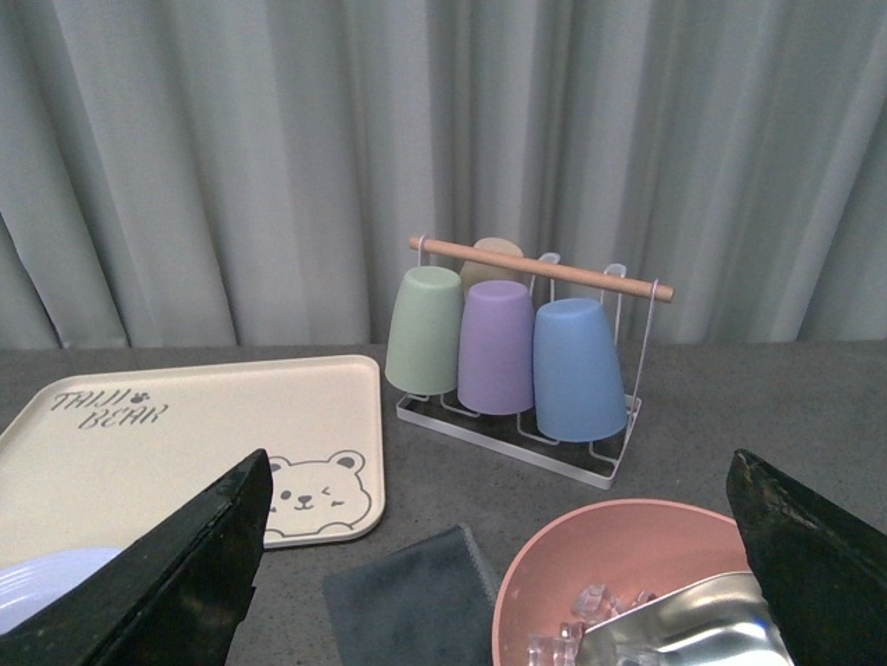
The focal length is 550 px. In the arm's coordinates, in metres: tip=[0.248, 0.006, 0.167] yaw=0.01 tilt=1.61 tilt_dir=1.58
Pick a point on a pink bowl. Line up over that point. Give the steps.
Pink bowl: at (624, 582)
Where the gripper would land: below the picture
Gap right in the picture ≈ 0.103 m
Gap up in the picture ≈ 0.167 m
Picture right, in the arm's axes = (cos(yaw), sin(yaw)) = (cos(0.01), sin(0.01)) = (1.000, 0.010)
Picture up, in the arm's axes = (-sin(yaw), cos(yaw)) = (-0.010, 1.000)
Move = gap right * picture right + gap up * picture up = 0.103 * (1.000, 0.010) + 0.167 * (-0.010, 1.000) = (0.101, 0.168) m
New position = tip + move = (0.248, 0.006) + (0.101, 0.168) = (0.349, 0.174) m
Distance to move = sqrt(0.101^2 + 0.168^2) = 0.196 m
Lined up before moving (within 0.02 m)? 0.196 >= 0.02, so no
